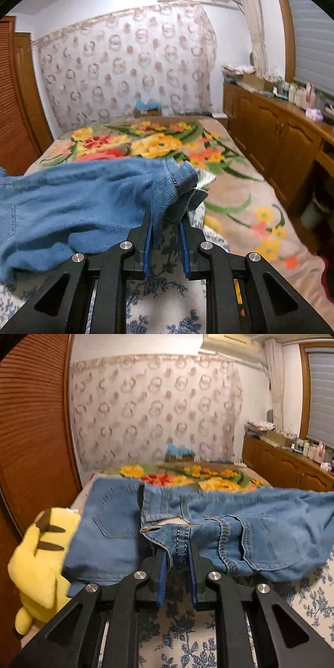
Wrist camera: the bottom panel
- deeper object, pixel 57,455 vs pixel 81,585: pixel 57,455
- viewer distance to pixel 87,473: 190 centimeters
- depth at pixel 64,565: 15 centimeters
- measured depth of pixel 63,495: 82 centimeters
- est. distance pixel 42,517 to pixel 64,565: 33 centimeters
